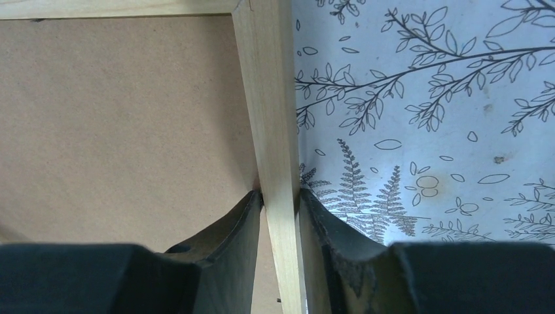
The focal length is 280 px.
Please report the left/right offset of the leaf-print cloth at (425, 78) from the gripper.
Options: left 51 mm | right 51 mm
right 51 mm
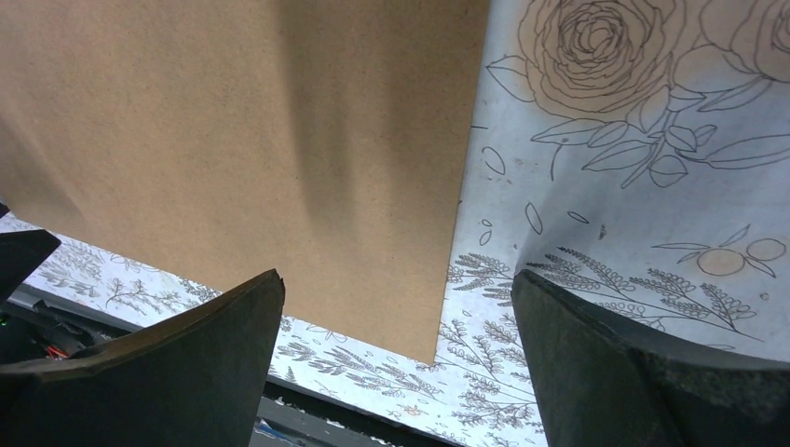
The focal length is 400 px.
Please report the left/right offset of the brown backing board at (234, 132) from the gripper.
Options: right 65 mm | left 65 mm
left 65 mm
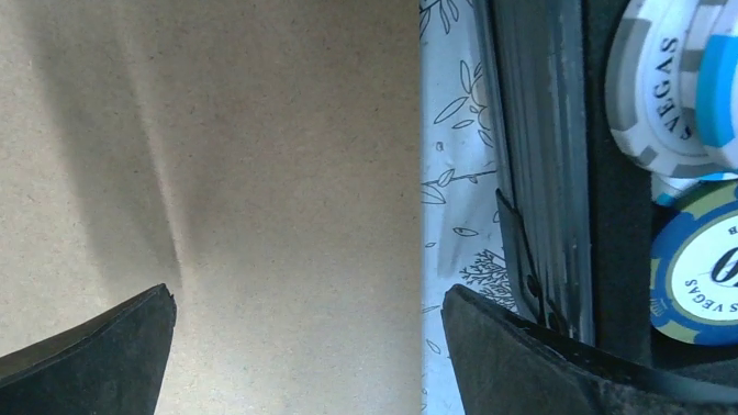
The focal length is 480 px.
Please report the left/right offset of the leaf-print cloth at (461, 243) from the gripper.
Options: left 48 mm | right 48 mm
right 48 mm
